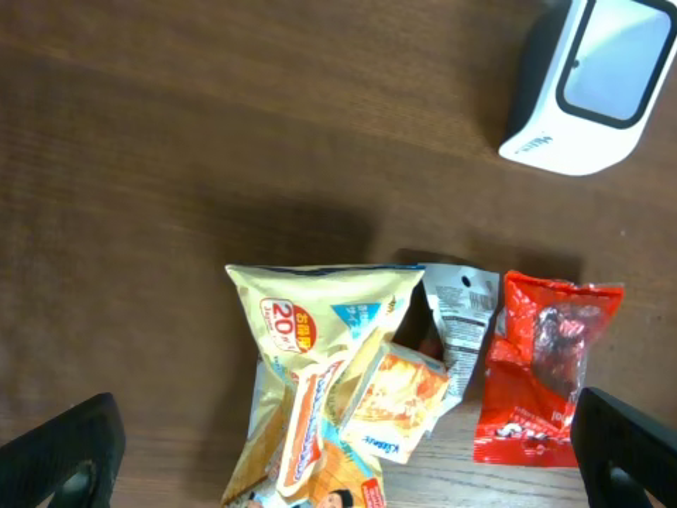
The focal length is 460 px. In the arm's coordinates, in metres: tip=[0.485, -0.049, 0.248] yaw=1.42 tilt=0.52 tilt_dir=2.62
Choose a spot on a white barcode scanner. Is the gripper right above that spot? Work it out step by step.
White barcode scanner: at (601, 44)
Going straight down, the gripper lands at: (284, 318)
Offset right in the image ≈ 0.213 m
Offset up in the image ≈ 0.188 m
Image right, in the arm's axes = (cos(yaw), sin(yaw)) = (cos(1.42), sin(1.42)) = (0.150, 0.989)
Image up, in the arm's axes = (-sin(yaw), cos(yaw)) = (-0.989, 0.150)
Move = offset right × image right + offset up × image up = 0.213 × (0.150, 0.989) + 0.188 × (-0.989, 0.150) = (-0.154, 0.239) m
New position = tip + move = (0.485, -0.049) + (-0.154, 0.239) = (0.331, 0.190) m
Distance to move = √((-0.154)² + 0.239²) = 0.284 m
Lined up (within 0.02 m)? 0.284 ≥ 0.02, so no
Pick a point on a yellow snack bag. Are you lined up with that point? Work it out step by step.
Yellow snack bag: at (404, 383)
Going straight down, the gripper lands at: (284, 318)
Offset right in the image ≈ 0.082 m
Offset up in the image ≈ -0.045 m
Image right, in the arm's axes = (cos(yaw), sin(yaw)) = (cos(1.42), sin(1.42)) = (0.150, 0.989)
Image up, in the arm's axes = (-sin(yaw), cos(yaw)) = (-0.989, 0.150)
Move = offset right × image right + offset up × image up = 0.082 × (0.150, 0.989) + (-0.045) × (-0.989, 0.150) = (0.057, 0.074) m
New position = tip + move = (0.485, -0.049) + (0.057, 0.074) = (0.542, 0.025) m
Distance to move = √(0.057² + 0.074²) = 0.093 m
Lined up (within 0.02 m)? 0.093 ≥ 0.02, so no
